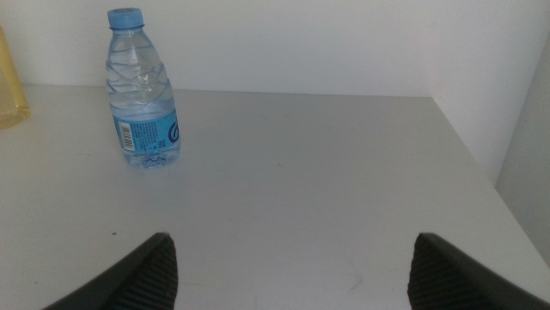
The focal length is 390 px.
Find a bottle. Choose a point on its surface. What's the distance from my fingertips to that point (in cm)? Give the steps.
Where the fingertips would meet: pixel (293, 261), depth: about 11.9 cm
Bottle: pixel (138, 82), depth: about 38.9 cm
Forward = object depth - fingertip depth = 38.9 - 11.9 = 27.0 cm
Right of the fingertips: about -13.8 cm
Down from the fingertips: about -10.7 cm
Distance = sqrt(forward^2 + right^2 + down^2) = sqrt(27.0^2 + (-13.8)^2 + (-10.7)^2) = 32.2 cm
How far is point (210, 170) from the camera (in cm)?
43.2
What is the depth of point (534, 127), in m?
0.596
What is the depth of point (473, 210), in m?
0.372
